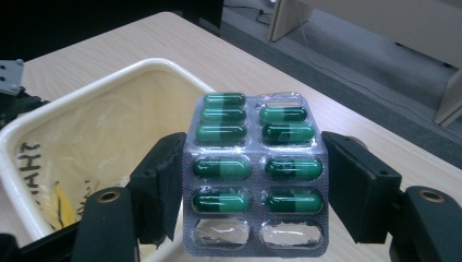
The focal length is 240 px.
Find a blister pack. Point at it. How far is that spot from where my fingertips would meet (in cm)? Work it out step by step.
Where the fingertips would meet: pixel (249, 144), depth: about 11.2 cm
Blister pack: pixel (255, 165), depth: about 8.1 cm
Ahead = object depth - fingertip depth = 8.1 - 11.2 = -3.1 cm
Right of the fingertips: about 0.0 cm
Down from the fingertips: about 0.5 cm
Straight-line distance = sqrt(ahead^2 + right^2 + down^2) = sqrt((-3.1)^2 + 0.0^2 + 0.5^2) = 3.1 cm
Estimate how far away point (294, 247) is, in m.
0.080
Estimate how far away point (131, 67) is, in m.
0.223
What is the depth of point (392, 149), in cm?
38.7
